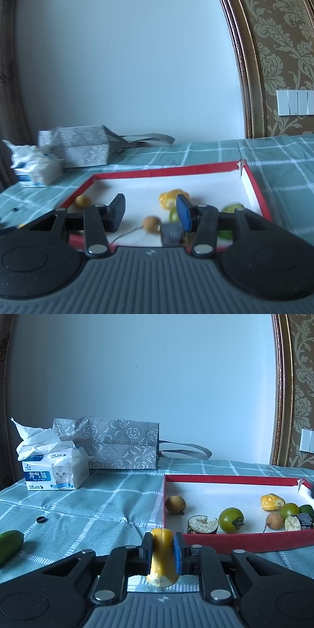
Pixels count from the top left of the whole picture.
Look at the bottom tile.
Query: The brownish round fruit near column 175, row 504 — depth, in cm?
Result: 28.8 cm
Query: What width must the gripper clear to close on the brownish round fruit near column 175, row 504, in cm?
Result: 3.2 cm
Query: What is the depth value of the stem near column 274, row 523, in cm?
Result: 24.8 cm
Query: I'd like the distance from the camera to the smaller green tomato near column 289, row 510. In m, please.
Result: 0.257 m
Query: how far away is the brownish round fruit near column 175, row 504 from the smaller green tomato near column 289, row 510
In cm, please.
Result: 17.9 cm
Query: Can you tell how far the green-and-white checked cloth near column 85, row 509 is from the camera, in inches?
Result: 12.0 in
